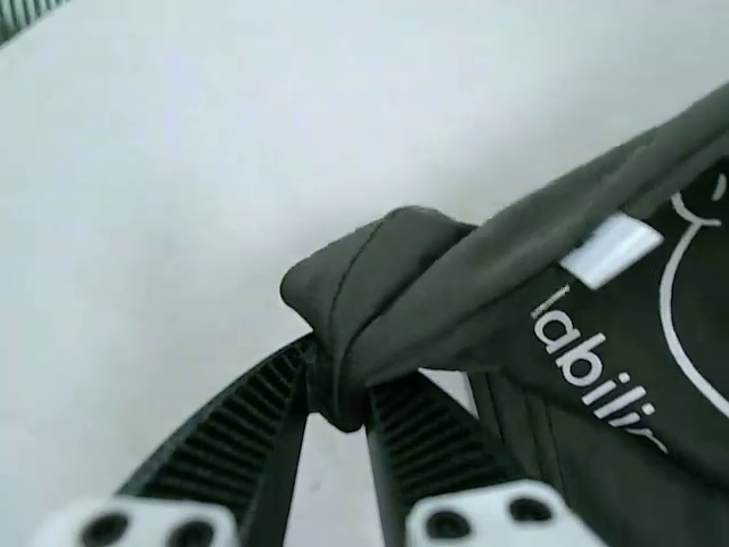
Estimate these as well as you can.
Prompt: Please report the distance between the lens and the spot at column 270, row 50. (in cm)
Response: It's about 25.9cm away.

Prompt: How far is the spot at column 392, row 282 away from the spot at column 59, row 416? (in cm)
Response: approx 25.2cm

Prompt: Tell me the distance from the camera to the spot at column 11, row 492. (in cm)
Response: It's roughly 29.3cm from the lens.

